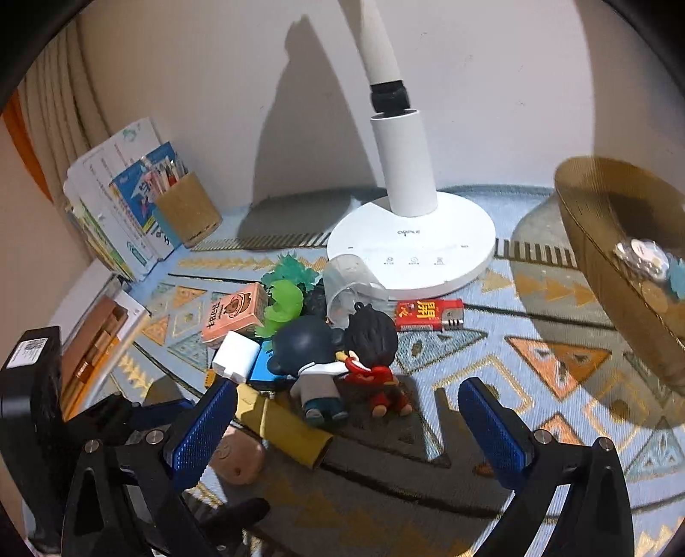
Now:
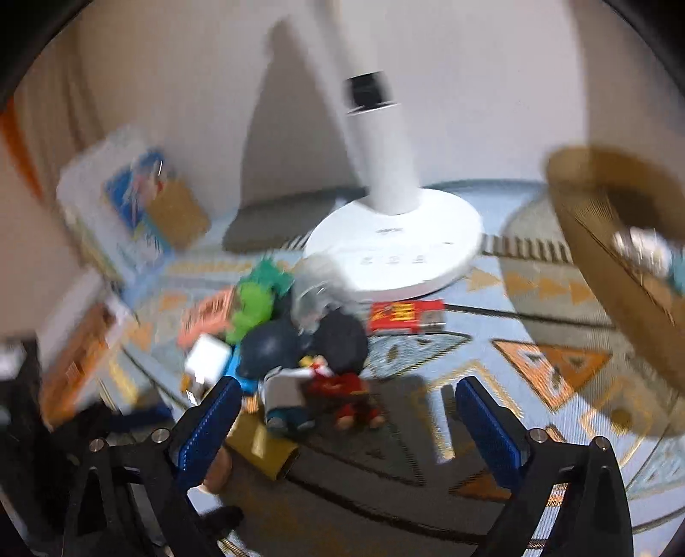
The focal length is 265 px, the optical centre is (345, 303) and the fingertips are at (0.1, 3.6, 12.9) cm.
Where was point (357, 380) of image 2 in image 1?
[387, 372]
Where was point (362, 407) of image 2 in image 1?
[392, 397]
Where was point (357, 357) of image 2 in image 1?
[386, 351]
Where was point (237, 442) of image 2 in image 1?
[270, 434]
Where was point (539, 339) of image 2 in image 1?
[547, 337]
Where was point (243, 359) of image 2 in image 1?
[276, 354]
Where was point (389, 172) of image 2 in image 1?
[409, 176]
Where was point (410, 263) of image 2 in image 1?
[430, 264]
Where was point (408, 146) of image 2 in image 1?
[427, 152]
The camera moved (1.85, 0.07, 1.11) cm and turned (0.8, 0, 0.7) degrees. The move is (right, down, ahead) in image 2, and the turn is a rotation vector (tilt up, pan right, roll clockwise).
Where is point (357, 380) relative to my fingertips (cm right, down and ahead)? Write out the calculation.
Same point in image 1: (387, 372)
Lens distortion: small
With the camera's turn undone = (387, 372) rotated by (-0.8, 0, -0.7) degrees = (388, 375)
Parallax in x = 388 − 357 = 31 px
Pixels from centre = 388 − 345 = 43 px
Depth = (focal length × move right − pixels from centre × move ahead) ÷ parallax = (265 × 1.85 − 43 × 1.11) ÷ 31 = (490.25 − 47.73) ÷ 31 = 442.52 ÷ 31 = 14.3 cm
Right of the camera ≈ 0.6 cm
Down from the camera ≈ 4.3 cm
Offset = (right, down, depth) − fingertips = (0.6, 4.3, 14.3) − (0.1, 3.6, 12.9) = (0.5, 0.7, 1.4) cm
Would the fingertips close on that exact spot? maybe
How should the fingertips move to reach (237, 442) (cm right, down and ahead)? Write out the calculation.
Same point in image 1: (270, 434)
Lens distortion: too large to triangulate
Estimated depth ≈ 13.1 cm
Right of the camera ≈ -6.4 cm
Down from the camera ≈ 8.2 cm
Offset = (right, down, depth) − fingertips = (-6.4, 8.2, 13.1) − (0.1, 3.6, 12.9) = (-6.5, 4.6, 0.2) cm
Would the fingertips close on that exact spot? no
